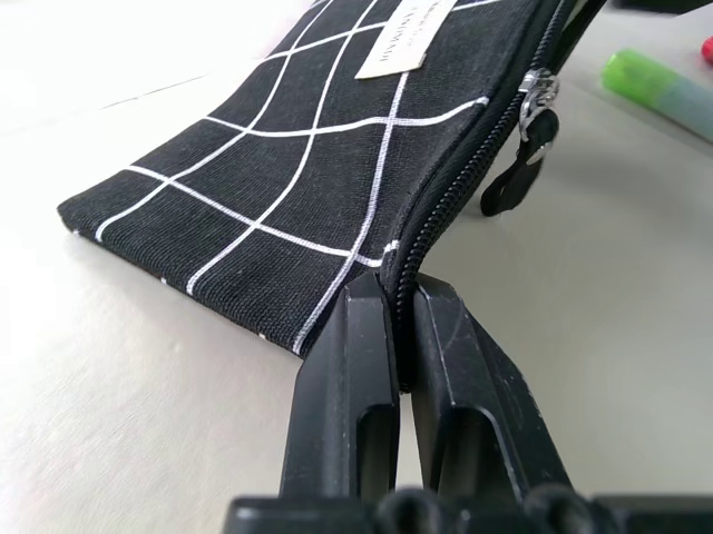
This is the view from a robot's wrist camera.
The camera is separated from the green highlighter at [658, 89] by 24.0 cm.
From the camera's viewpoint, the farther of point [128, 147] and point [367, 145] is point [128, 147].
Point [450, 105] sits 11.1 cm from the camera.
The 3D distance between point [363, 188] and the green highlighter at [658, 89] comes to 21.6 cm.
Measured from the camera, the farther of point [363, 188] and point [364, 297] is point [363, 188].
